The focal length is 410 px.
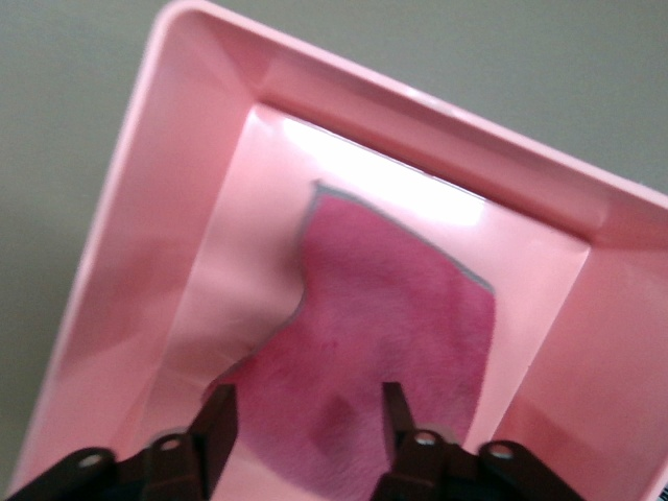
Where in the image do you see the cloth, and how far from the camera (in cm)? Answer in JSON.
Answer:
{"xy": [407, 313], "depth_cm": 24.5}

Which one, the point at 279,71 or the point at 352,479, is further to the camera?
the point at 352,479

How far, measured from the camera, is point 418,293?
9.56 inches

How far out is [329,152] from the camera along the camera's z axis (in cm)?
23.5

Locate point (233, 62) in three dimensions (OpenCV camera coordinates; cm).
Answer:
(-4.7, -8.7, 18.3)

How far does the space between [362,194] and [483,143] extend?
9.5 cm

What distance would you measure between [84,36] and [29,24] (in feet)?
0.106

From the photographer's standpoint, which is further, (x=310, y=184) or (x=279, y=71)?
(x=310, y=184)

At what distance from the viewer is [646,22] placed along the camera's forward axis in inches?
8.77

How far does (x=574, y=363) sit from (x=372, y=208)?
0.144 meters

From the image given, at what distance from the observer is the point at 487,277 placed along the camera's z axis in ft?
0.809

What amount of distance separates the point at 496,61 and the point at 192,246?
204mm

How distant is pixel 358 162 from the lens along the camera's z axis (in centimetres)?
23.5

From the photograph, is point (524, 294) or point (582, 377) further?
point (524, 294)

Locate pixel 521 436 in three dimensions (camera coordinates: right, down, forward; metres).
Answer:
(0.114, 0.114, 0.247)

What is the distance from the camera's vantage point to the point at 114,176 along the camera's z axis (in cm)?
14.9

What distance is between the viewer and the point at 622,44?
0.224m

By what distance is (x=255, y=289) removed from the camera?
9.69 inches
